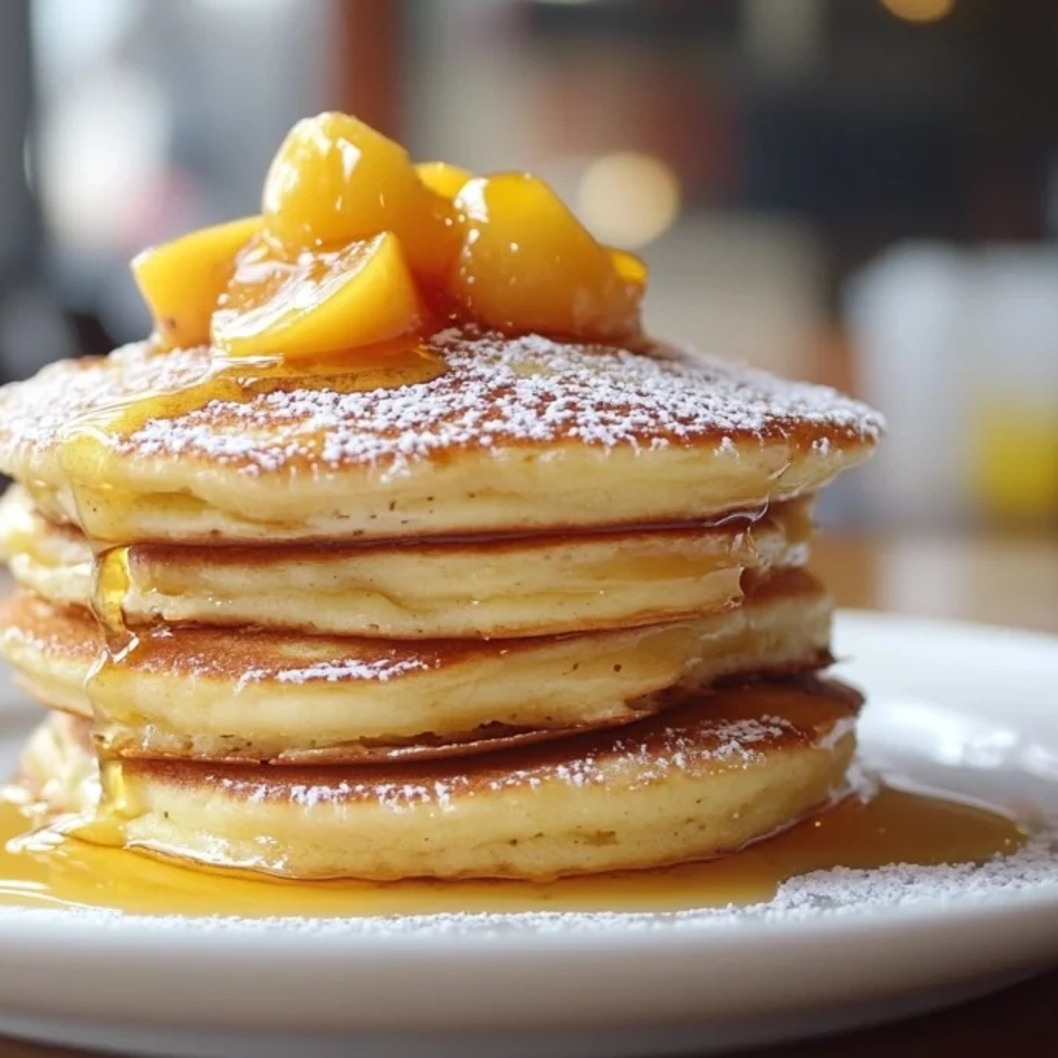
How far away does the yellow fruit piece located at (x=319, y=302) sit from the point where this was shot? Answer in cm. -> 33.5 centimetres
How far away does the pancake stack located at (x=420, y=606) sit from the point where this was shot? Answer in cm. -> 31.8 centimetres
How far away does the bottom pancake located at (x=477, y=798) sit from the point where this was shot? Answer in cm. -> 31.7 centimetres
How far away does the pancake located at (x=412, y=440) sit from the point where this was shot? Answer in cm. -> 30.8 centimetres
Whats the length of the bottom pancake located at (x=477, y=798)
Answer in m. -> 0.099 metres
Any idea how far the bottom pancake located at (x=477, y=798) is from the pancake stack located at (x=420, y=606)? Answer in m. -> 0.025 metres
